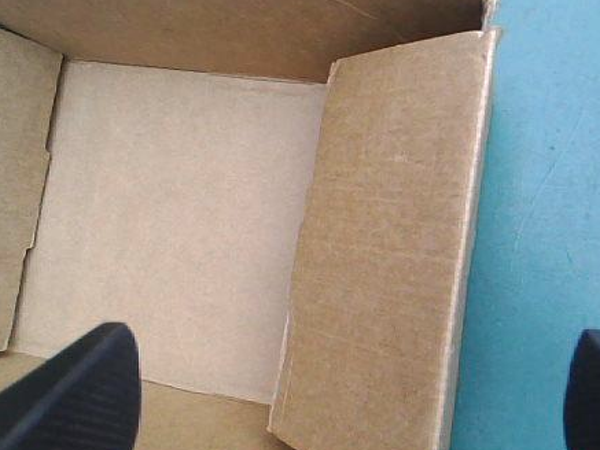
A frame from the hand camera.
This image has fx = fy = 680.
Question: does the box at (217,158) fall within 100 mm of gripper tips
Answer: no

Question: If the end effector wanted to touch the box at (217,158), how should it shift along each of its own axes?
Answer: left: 75 mm, down: 42 mm, forward: 262 mm

